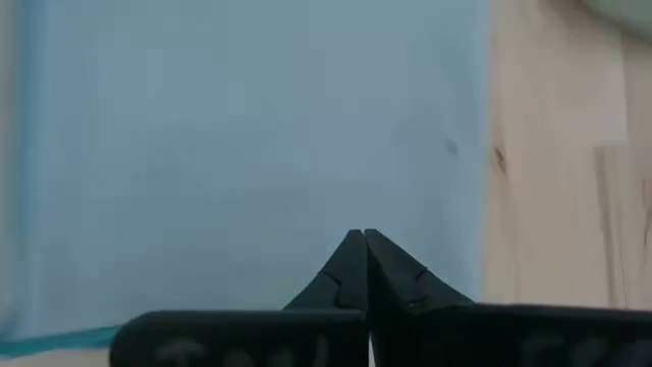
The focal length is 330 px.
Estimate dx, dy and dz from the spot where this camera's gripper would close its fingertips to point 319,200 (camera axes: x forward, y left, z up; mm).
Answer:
(40, 14, 12)

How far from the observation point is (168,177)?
140 millimetres

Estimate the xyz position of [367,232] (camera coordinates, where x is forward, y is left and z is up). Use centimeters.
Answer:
(10.3, -1.2, -1.5)

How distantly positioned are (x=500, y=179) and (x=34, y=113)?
20.7cm

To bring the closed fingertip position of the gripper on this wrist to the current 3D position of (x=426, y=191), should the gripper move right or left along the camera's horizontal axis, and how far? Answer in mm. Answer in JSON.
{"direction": "right", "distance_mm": 36}

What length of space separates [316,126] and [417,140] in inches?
1.87

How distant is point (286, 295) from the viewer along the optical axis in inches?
5.84

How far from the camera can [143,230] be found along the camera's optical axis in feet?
0.46

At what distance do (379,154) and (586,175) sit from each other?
11.0 centimetres

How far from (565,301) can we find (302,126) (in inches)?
6.30

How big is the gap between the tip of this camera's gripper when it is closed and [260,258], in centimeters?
5.6

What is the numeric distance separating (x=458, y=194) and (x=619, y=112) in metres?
0.10

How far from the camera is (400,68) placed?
0.15 meters

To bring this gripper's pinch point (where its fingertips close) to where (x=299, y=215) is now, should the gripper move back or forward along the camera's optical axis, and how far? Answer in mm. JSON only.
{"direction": "forward", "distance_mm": 39}

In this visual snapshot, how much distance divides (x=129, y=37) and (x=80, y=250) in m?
0.09

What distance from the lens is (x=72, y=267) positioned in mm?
136

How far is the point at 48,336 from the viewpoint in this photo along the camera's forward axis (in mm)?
136

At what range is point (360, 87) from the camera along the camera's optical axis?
150 millimetres

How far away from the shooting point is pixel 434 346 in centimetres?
5.0

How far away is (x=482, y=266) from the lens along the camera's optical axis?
16.1 centimetres

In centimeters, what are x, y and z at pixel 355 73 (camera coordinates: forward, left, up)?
(15.0, -1.3, 5.0)

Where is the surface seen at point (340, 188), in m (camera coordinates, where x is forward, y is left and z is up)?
(0.150, -0.006, -0.001)

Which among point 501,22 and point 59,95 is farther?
point 501,22

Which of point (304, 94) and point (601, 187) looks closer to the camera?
point (304, 94)
